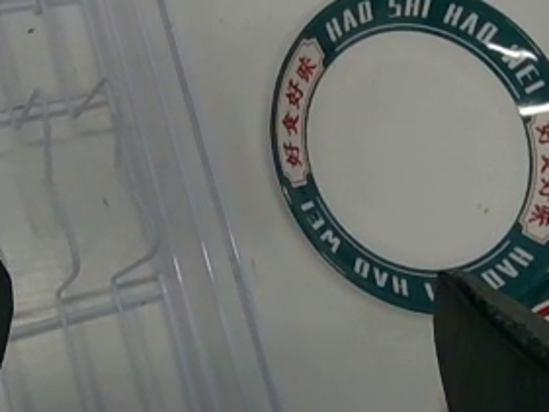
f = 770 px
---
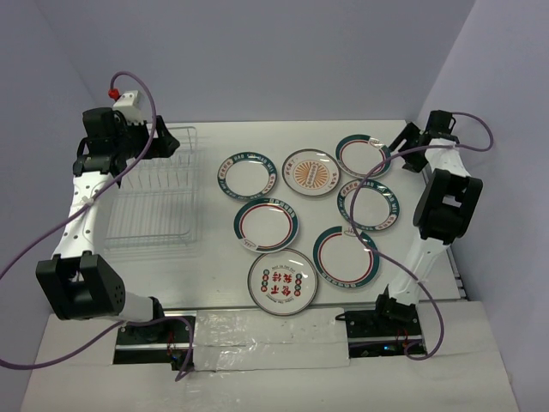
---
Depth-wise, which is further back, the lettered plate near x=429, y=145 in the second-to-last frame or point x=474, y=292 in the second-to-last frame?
Probably the lettered plate near x=429, y=145 in the second-to-last frame.
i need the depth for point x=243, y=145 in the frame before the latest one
Somewhere near 17.1 in.
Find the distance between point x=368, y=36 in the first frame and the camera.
That's 18.2 in.
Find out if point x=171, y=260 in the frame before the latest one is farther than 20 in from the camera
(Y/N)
N
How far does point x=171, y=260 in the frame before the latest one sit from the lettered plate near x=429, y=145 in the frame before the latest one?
I get 6.8 in.
